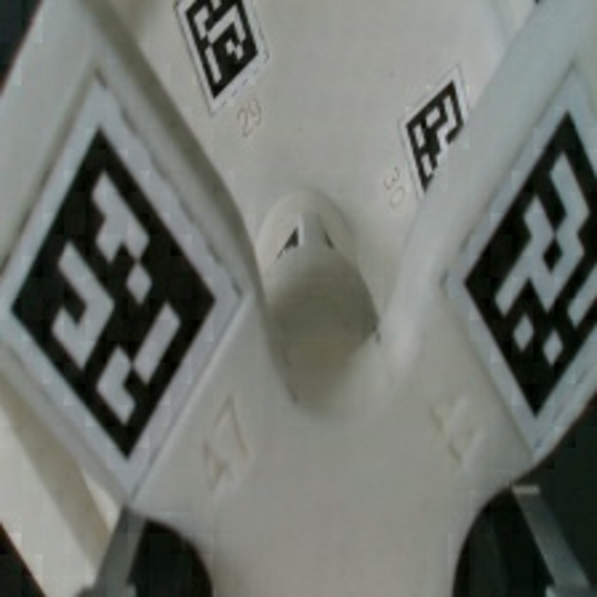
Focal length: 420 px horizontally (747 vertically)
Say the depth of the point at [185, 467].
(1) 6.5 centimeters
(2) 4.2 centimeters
1
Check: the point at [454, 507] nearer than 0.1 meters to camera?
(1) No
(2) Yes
2
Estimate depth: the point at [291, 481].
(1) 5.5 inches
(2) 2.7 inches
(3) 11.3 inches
2
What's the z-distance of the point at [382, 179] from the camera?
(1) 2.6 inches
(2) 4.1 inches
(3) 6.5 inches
3
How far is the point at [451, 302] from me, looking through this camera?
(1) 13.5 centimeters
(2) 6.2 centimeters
2
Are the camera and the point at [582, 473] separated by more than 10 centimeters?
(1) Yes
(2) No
1
